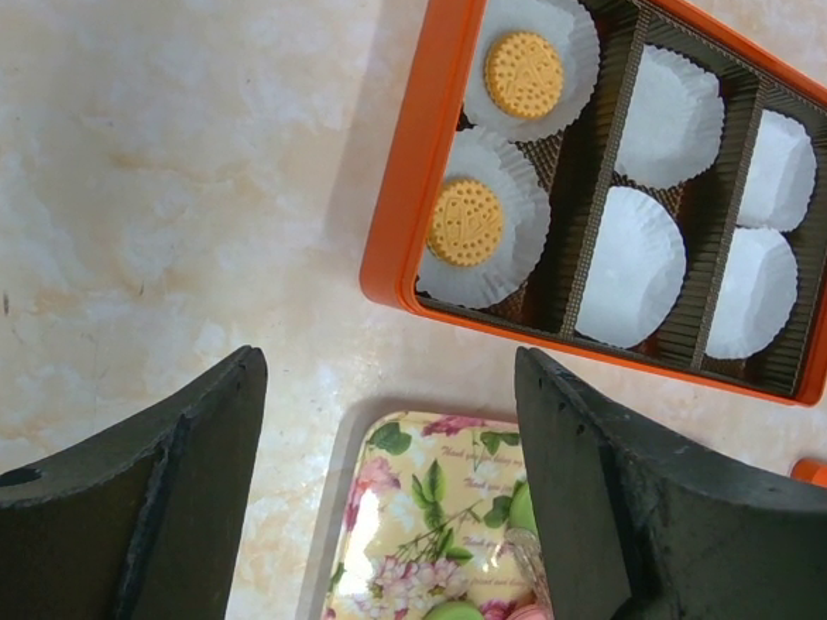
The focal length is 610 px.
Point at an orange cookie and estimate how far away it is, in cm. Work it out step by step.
Pixel: (467, 213)
Opposite edges: (454, 264), (480, 184)
Span in the image = sqrt((480 - 454)^2 + (264 - 184)^2) = 84 px
Real span ≈ 4.7 cm
Distance = focal length * real span / span in the image = 610 * 4.7 / 84 = 34.1 cm
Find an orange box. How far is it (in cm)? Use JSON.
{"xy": [641, 16], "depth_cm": 33.4}
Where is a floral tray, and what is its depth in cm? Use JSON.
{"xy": [438, 478], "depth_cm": 35.5}
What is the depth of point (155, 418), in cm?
9.8
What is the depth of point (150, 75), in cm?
28.2
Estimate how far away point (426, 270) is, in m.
0.330
